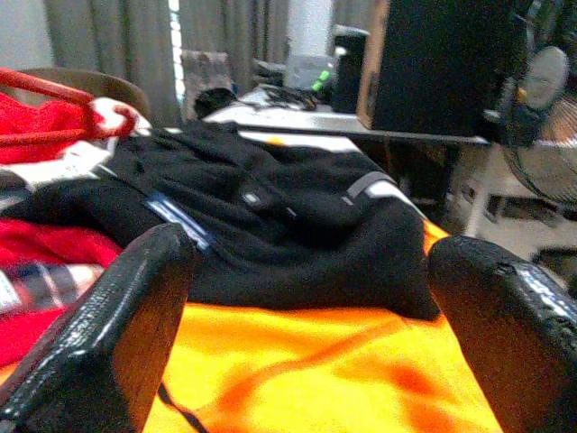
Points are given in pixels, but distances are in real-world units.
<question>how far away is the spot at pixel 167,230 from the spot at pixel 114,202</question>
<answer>Estimated: 5.9 inches.</answer>
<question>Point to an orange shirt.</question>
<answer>315,361</answer>
